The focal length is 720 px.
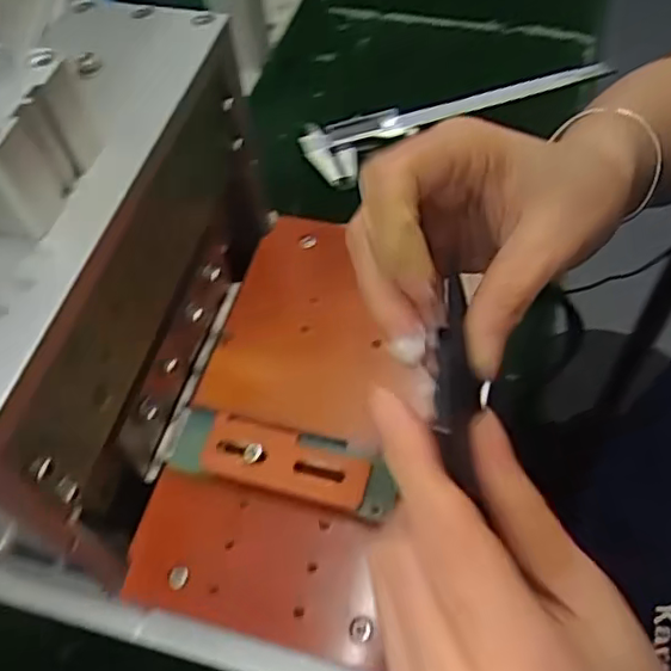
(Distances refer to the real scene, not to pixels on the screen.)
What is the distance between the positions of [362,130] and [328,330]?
28.9 centimetres

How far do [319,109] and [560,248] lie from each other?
0.456 meters

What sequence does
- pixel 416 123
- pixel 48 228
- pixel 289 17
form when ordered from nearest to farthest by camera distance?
pixel 48 228, pixel 416 123, pixel 289 17

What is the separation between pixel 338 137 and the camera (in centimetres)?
61.5

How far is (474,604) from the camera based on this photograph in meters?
0.171

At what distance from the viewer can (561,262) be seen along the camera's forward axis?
0.799 ft

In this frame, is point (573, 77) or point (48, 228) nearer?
point (48, 228)

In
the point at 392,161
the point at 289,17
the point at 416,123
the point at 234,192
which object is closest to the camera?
the point at 392,161

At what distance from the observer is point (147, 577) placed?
0.320 meters

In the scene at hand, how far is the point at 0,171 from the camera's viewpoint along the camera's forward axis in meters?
0.230

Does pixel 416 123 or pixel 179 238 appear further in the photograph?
pixel 416 123

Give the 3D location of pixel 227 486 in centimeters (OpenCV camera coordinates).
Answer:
(-5.1, 7.2, 34.3)

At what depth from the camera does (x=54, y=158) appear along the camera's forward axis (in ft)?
0.842

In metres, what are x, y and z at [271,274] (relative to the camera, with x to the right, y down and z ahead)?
(-0.036, -0.035, 0.409)

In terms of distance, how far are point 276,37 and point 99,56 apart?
0.456 m

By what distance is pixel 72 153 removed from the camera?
0.265m

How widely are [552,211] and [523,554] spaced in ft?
0.382

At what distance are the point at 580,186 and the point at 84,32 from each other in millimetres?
226

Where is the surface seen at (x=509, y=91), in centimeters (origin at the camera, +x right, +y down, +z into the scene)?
(15.4, -21.6, 63.7)

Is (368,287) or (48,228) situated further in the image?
(48,228)

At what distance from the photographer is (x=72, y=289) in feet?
0.814

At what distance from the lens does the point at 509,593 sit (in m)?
0.171

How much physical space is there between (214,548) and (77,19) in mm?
249
